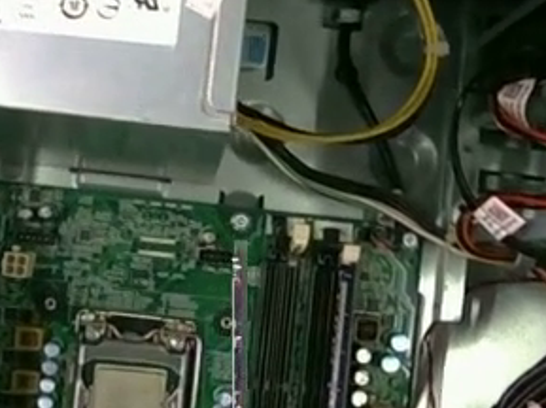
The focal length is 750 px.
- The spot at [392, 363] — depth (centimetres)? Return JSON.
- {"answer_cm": 31.6}
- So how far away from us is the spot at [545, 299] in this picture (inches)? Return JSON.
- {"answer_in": 13.8}
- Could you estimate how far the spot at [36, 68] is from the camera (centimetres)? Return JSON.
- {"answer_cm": 17.5}
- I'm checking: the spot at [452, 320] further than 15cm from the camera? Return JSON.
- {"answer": true}
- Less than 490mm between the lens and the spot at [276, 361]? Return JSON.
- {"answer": true}
